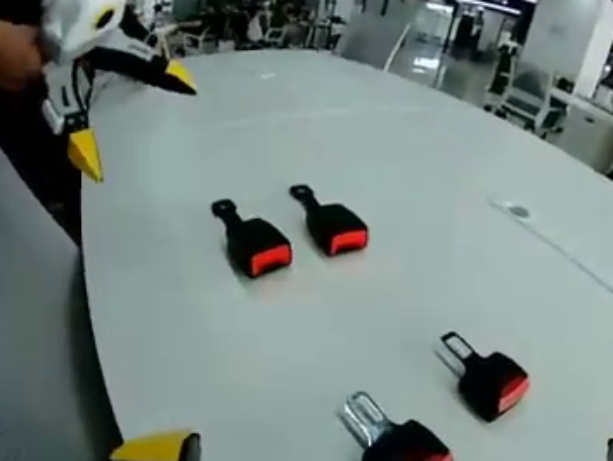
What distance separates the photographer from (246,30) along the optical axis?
488.5cm

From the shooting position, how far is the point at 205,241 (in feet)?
1.338

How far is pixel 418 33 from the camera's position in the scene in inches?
198.21

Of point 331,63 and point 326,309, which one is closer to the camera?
point 326,309

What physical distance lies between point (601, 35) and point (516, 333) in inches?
177.62

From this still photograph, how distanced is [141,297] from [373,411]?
0.794 feet

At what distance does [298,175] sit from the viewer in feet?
1.798

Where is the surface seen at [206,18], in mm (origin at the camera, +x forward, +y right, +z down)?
(4651, -1623, -3140)

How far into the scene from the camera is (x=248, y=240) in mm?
362

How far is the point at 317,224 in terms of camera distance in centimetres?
40.9

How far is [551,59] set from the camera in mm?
3196

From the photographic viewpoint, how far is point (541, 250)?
0.431m

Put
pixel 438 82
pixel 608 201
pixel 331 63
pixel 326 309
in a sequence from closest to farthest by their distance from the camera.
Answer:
pixel 326 309 < pixel 608 201 < pixel 331 63 < pixel 438 82

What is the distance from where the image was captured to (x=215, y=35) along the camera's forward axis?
189.56 inches

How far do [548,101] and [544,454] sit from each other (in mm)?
3149

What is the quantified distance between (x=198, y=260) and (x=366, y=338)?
0.195 metres

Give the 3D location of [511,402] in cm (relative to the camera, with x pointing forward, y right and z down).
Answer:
(23.1, 15.8, 13.5)

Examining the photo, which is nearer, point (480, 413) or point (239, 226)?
point (480, 413)

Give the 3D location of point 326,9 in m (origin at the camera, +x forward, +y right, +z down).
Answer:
(5.276, 0.127, -3.661)

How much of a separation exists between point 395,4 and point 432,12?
1.941 ft

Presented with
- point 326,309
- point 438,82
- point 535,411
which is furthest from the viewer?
point 438,82

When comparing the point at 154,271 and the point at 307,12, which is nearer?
the point at 154,271

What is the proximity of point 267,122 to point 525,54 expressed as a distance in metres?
4.269
